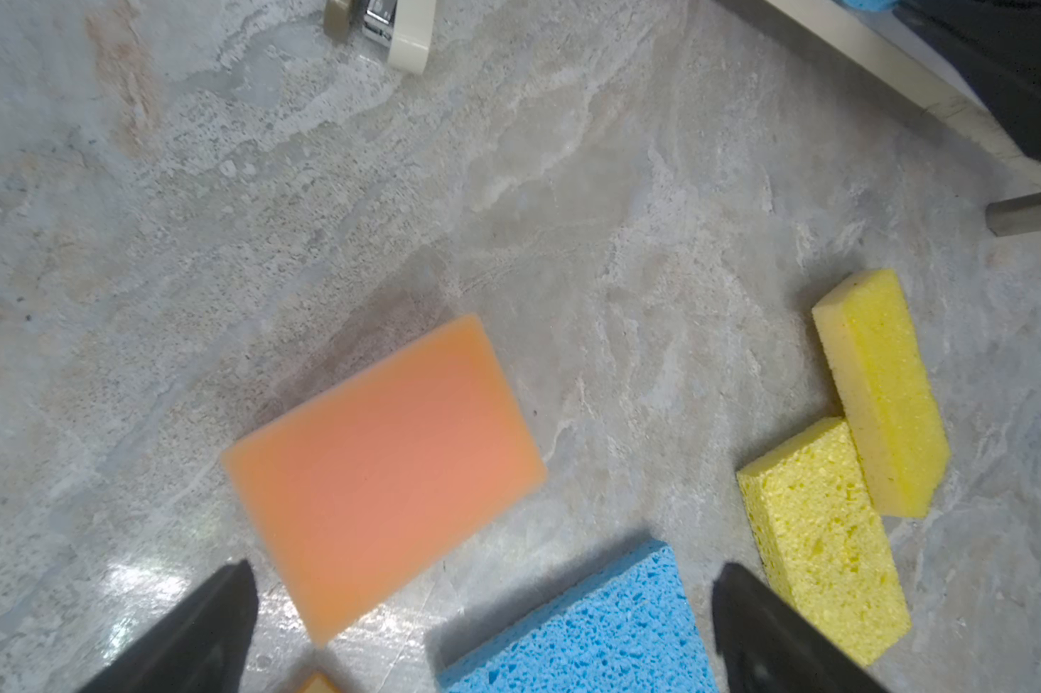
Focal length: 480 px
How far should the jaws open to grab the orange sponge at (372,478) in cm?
7.0
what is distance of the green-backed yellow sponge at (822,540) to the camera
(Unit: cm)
25.5
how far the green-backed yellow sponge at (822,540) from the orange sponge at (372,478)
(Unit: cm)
24.4
